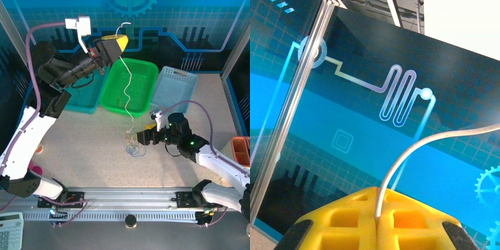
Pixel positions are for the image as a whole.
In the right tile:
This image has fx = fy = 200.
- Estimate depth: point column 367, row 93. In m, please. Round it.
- About 0.74 m.
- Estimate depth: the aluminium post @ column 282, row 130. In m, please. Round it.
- About 0.81 m.
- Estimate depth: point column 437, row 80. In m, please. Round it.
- About 0.67 m.
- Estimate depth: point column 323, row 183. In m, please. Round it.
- About 0.79 m.
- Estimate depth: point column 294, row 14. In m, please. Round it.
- About 0.66 m.
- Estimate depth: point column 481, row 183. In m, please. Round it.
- About 0.65 m.
